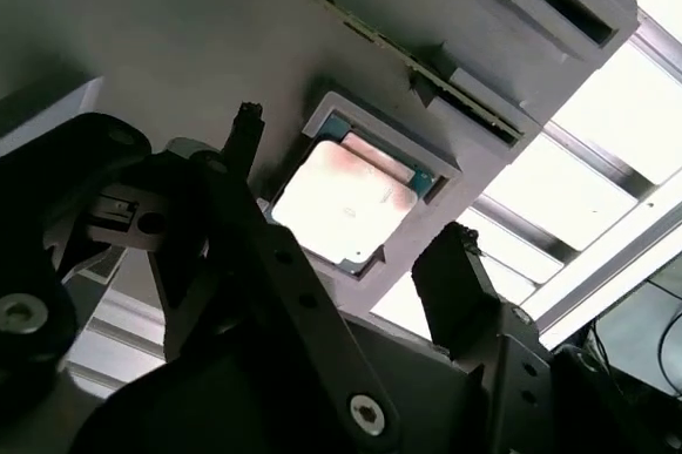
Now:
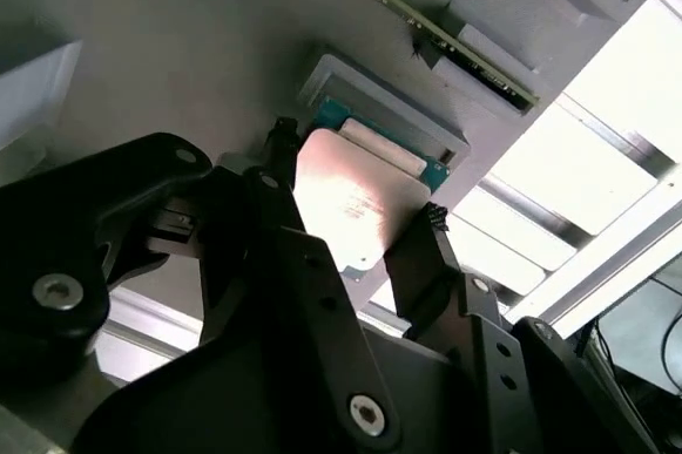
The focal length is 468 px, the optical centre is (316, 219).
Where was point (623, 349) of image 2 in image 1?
[620, 350]
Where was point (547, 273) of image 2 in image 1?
[537, 286]
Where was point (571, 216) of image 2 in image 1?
[557, 233]
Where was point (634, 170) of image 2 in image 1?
[616, 192]
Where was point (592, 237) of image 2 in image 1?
[578, 252]
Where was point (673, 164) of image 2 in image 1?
[652, 186]
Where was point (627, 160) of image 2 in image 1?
[609, 182]
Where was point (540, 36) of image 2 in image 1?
[526, 73]
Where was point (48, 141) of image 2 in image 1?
hidden
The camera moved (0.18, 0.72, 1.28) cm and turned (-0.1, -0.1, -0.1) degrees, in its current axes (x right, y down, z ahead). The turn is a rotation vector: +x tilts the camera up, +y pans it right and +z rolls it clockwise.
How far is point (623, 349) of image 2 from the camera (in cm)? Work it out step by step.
Same point in image 1: (620, 350)
Lens distortion: small
Corrected for the turn = (620, 350) rotated by (0.1, 0.1, 0.1) degrees = (621, 350)
Parallax in x = 621 - 623 = -2 px, too small to triangulate
Depth by eye ≈ 124.1 cm
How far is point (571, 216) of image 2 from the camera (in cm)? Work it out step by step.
Same point in image 1: (557, 233)
Lens distortion: small
Corrected for the turn = (557, 233) rotated by (0.1, 0.1, 0.1) degrees = (558, 233)
Parallax in y = 233 - 216 = 17 px
Pixels from centre = 233 - 219 = 14 px
Depth = (focal length × move down - pixels from centre × move ahead) / parallax = (468 × 0.72 - 14 × 1.28) / 17 = (336.96 - 17.92) / 17 = 319.04 / 17 = 18.8 cm
